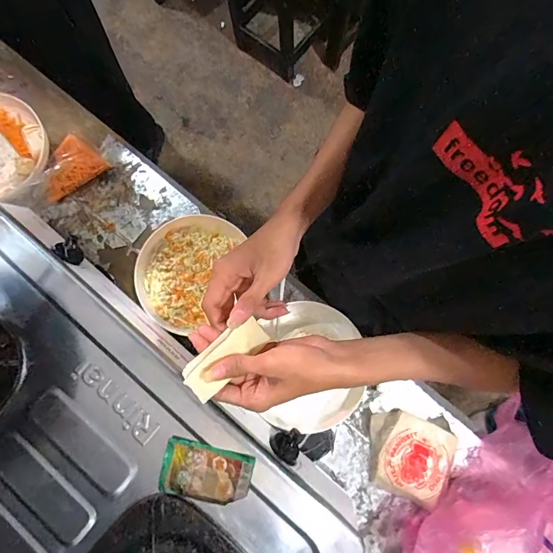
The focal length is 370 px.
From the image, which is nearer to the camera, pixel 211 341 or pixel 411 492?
pixel 211 341

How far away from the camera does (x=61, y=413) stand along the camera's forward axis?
0.461 metres

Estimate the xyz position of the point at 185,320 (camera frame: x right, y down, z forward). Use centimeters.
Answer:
(-14.3, 6.9, 58.6)

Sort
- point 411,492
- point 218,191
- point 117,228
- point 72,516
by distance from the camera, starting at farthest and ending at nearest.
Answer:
point 218,191
point 117,228
point 411,492
point 72,516

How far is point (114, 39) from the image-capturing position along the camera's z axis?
56.98 inches

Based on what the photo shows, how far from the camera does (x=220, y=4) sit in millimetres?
1482

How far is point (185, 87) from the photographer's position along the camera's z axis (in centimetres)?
150.2

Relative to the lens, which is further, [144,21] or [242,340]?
[144,21]

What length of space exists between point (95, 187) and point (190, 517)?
0.526 m

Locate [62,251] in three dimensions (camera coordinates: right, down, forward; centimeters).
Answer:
(-31.4, -3.6, 54.5)

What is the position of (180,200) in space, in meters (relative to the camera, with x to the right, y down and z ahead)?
(-0.166, -0.132, 0.642)

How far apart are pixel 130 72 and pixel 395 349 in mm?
1559

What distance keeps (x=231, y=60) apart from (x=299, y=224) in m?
1.399

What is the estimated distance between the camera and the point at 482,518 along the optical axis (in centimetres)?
46.7

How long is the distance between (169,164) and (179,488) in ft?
4.005

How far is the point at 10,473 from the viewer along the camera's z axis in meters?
0.437

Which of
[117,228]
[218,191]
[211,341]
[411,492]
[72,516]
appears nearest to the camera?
[211,341]

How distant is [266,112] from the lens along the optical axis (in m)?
1.476

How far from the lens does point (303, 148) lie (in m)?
1.470

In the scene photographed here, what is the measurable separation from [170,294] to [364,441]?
0.382m

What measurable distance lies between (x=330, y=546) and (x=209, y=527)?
0.146 metres

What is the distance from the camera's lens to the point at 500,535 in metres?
0.434
